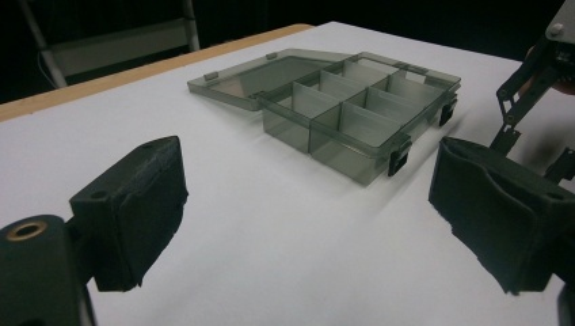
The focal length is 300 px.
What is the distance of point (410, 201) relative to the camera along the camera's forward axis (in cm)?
23.8

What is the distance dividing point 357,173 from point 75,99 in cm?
35.2

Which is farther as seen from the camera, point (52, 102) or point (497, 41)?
point (497, 41)

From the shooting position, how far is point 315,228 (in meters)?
0.215

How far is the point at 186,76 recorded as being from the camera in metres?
0.423

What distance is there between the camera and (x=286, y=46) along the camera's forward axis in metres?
0.539

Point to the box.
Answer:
[353,128]

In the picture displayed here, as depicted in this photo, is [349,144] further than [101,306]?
Yes

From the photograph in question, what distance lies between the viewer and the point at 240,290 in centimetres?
17.7

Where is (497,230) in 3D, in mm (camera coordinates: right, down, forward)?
(53, 17, 73)

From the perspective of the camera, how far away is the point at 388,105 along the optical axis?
30.3cm

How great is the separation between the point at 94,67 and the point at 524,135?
1.832 m

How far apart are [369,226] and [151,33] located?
1842 mm

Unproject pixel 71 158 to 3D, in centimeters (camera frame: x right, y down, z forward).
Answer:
(-20.2, -0.5, 27.2)

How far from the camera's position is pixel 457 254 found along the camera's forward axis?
0.199m

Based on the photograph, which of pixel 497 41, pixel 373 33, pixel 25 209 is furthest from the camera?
pixel 497 41

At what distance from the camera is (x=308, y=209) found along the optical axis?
0.750ft

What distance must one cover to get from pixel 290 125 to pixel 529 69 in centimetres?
20.4
